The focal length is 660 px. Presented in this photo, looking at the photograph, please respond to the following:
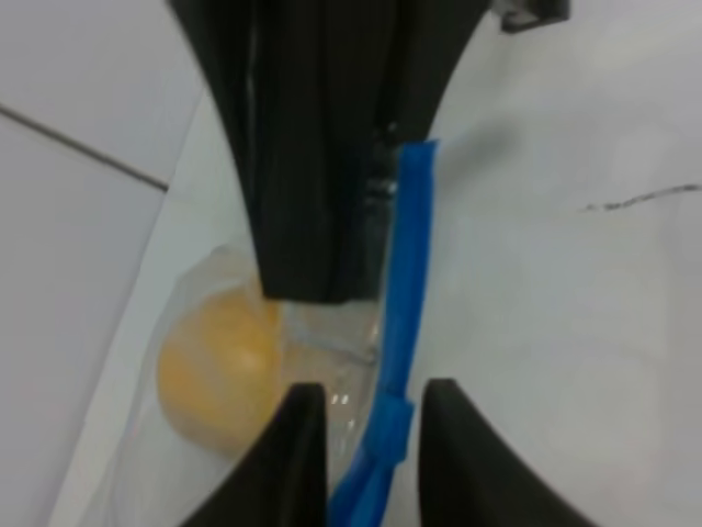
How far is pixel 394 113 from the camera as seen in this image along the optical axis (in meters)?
0.126

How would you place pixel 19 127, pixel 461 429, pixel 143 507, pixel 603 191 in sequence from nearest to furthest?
pixel 461 429, pixel 603 191, pixel 143 507, pixel 19 127

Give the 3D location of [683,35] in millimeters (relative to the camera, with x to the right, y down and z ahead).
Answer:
(107, -76, 221)

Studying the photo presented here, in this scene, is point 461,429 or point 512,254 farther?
point 512,254

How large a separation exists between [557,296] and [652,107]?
69 mm

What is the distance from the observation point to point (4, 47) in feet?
1.764

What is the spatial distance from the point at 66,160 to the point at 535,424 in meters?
0.492

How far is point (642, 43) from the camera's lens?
23.4 cm

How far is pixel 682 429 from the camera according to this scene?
0.166m

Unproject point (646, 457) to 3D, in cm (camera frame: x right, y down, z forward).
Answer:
(7.3, 4.8, 17.0)

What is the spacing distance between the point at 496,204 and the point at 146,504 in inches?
10.93

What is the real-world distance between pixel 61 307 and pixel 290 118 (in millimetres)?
492

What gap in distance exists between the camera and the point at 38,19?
552mm

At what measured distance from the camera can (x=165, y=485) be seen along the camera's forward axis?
1.260 feet

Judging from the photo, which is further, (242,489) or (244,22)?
(244,22)

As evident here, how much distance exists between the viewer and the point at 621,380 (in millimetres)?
185

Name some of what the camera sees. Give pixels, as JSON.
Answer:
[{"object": "blue strip", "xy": [405, 265]}]

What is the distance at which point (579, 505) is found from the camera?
0.267 ft
